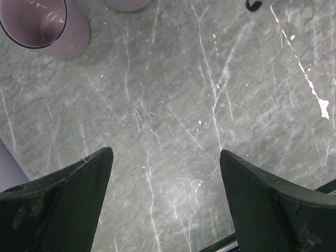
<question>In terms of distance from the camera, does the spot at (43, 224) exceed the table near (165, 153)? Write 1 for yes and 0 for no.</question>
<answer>0</answer>
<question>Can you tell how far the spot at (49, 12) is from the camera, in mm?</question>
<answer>334</answer>
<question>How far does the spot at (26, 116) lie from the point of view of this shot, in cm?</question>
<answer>35.7</answer>
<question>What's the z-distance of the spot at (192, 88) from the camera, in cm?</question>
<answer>34.7</answer>
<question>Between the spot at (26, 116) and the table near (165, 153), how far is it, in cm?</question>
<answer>25.4</answer>
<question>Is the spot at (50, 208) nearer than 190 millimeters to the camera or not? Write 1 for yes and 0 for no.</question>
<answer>1</answer>
